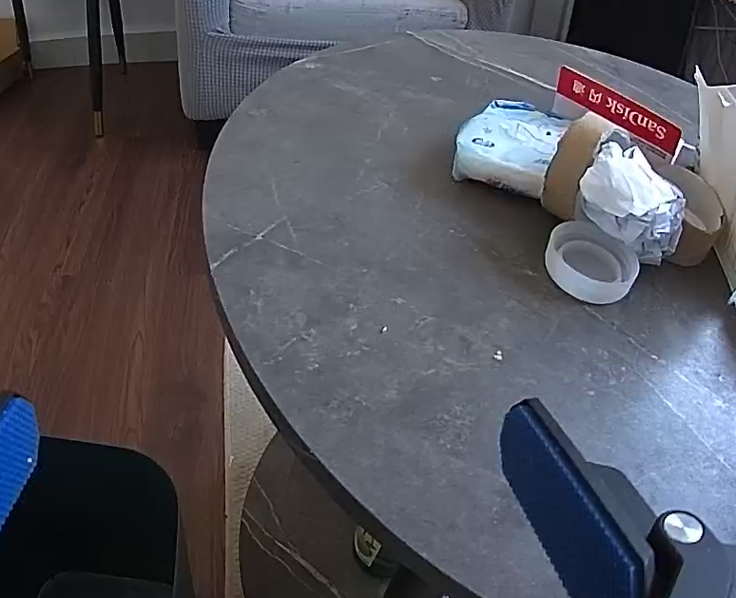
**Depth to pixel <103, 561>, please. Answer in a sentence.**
The camera is 542 mm from pixel <103, 561>.

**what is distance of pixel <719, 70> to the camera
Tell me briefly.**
1424 mm, roughly.

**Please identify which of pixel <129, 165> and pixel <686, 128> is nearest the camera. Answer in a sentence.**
The closer one is pixel <686, 128>.

